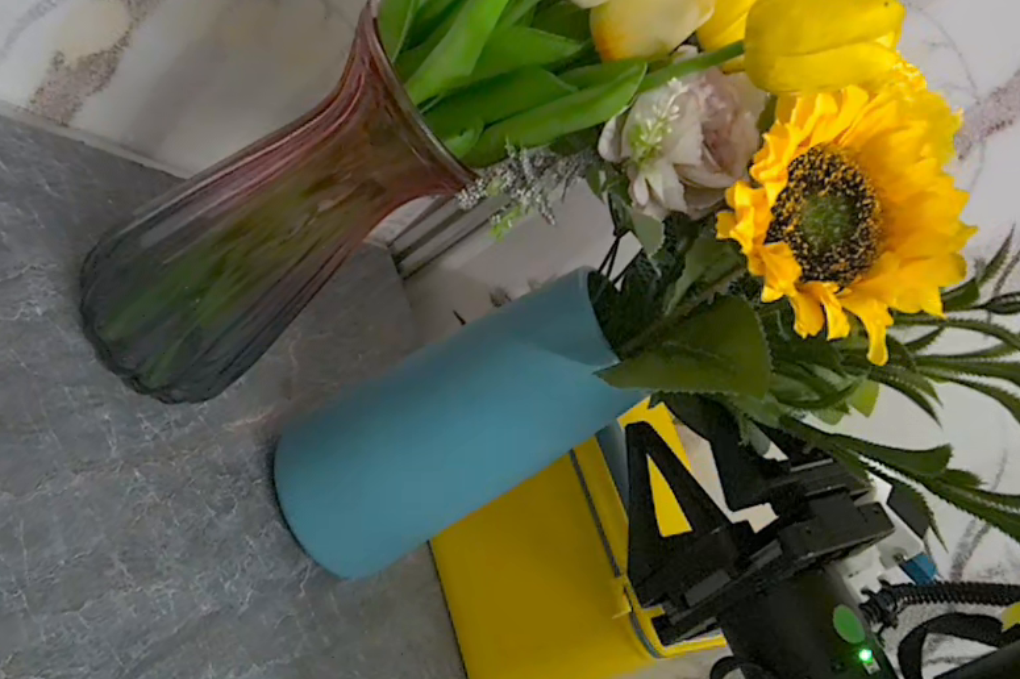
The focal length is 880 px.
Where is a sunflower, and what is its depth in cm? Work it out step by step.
Location: (846, 205)
Opposite edges: (776, 122), (942, 288)
Size in pixels = √((942 − 776)² + (288 − 122)²) = 235 px
Actual size ≈ 8.5 cm
Depth = focal length × actual size ÷ size in pixels = 880 × 8.5 ÷ 235 = 31.8 cm
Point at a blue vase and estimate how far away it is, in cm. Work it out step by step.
Location: (424, 441)
Opposite edges: (412, 355), (493, 500)
Size in pixels = √((493 − 412)² + (500 − 355)²) = 166 px
Actual size ≈ 8.4 cm
Depth = focal length × actual size ÷ size in pixels = 880 × 8.4 ÷ 166 = 44.5 cm
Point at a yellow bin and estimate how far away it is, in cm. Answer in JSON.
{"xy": [557, 627], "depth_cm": 54.3}
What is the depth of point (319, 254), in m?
0.423
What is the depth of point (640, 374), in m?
0.390
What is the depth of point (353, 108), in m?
0.381
